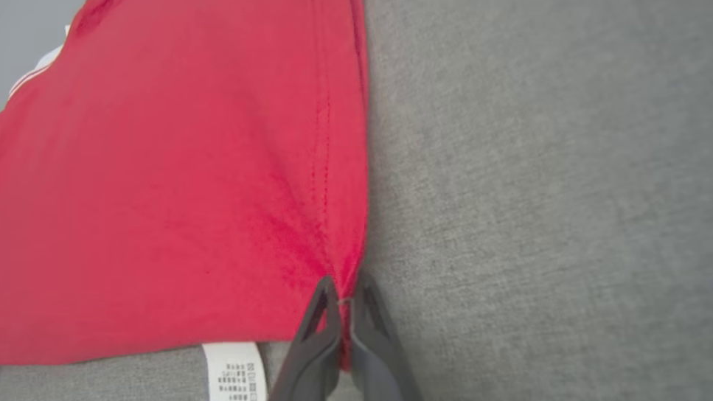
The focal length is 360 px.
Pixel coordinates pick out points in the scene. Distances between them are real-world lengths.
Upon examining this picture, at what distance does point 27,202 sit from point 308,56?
0.195m

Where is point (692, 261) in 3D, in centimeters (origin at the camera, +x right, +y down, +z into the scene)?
(7.1, 1.3, 7.6)

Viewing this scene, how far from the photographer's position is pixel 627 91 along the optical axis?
0.095 metres

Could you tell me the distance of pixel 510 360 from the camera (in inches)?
3.31

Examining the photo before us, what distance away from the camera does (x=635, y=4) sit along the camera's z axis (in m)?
0.102

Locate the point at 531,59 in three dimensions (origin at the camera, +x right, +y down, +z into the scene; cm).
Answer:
(4.9, -3.9, 10.9)

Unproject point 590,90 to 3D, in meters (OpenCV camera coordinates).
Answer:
(0.059, -0.028, 0.099)

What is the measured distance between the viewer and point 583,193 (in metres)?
0.090

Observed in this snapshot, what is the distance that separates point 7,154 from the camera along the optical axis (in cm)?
25.6

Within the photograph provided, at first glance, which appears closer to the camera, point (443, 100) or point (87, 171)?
point (443, 100)

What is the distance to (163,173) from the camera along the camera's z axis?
0.523ft

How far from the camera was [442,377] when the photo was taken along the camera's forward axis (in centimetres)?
8.9

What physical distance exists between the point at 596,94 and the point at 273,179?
0.099 meters

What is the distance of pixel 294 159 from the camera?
129mm

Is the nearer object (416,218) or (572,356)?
(572,356)

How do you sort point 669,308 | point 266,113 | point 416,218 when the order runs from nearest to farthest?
point 669,308 → point 416,218 → point 266,113

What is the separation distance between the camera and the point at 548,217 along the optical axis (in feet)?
0.301

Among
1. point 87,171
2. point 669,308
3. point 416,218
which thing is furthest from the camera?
point 87,171

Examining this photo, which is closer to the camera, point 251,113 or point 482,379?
point 482,379

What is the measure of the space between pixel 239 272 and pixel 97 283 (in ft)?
0.262

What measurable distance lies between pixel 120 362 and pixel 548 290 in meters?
0.166

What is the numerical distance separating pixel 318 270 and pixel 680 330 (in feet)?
0.286

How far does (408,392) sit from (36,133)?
0.292 metres
